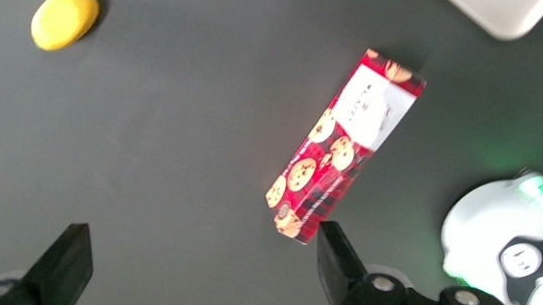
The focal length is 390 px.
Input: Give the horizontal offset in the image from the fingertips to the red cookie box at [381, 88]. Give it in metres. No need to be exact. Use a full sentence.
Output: The TCP must translate sideways to align with the red cookie box at [381, 88], by 0.18 metres right.
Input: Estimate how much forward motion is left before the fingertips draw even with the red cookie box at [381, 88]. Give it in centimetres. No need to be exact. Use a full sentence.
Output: Depth-wise, along the approach, the red cookie box at [381, 88] lies in front of the fingers by 26 centimetres.
